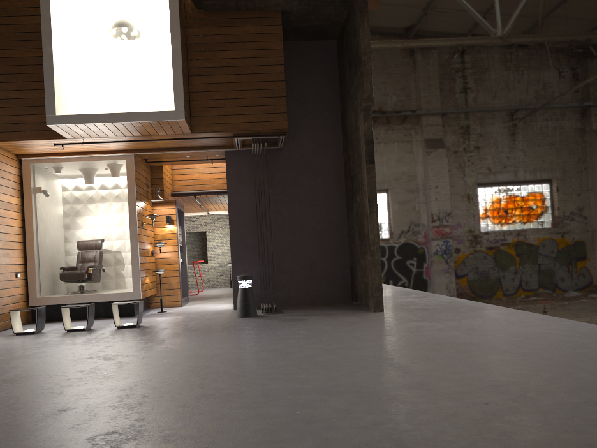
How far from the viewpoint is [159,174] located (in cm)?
1223

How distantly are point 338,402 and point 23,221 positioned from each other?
864 centimetres

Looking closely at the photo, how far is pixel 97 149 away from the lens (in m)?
10.2

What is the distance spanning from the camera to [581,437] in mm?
2698

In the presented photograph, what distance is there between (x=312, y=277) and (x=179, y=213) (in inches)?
170

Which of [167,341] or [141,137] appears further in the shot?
[141,137]

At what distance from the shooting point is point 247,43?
9518 millimetres

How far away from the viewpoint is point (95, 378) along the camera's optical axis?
4.78m

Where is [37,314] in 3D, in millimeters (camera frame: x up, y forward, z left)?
(-1361, 8427, 3932)

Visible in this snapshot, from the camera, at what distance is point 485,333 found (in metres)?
6.09

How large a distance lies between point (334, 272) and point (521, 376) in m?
6.87

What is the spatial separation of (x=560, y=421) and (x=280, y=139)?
24.9ft

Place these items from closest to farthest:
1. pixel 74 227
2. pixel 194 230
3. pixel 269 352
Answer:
pixel 269 352 < pixel 74 227 < pixel 194 230

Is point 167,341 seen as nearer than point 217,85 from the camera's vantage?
Yes

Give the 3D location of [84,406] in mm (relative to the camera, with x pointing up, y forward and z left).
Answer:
(-1257, 3822, 1473)

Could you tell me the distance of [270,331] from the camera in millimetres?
7238

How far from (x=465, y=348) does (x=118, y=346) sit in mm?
3949

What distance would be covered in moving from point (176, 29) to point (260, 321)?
453 centimetres

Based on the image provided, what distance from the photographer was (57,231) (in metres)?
11.5

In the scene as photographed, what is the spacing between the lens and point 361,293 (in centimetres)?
977

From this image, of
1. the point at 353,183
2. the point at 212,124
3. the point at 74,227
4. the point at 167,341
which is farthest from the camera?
the point at 74,227

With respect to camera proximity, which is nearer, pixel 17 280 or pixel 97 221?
pixel 17 280

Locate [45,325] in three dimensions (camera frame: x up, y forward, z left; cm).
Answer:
(-176, 965, 437)
